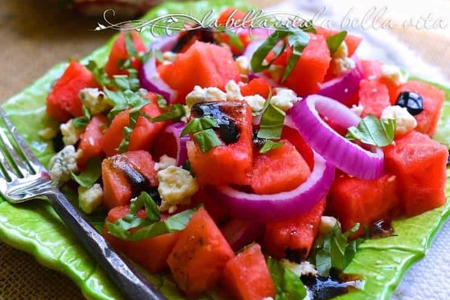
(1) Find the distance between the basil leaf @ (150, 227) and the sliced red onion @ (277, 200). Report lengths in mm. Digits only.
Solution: 43
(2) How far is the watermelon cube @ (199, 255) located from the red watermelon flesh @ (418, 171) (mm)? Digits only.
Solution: 83
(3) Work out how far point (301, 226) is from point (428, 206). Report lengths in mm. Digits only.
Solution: 48
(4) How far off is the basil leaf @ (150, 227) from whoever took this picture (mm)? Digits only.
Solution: 322
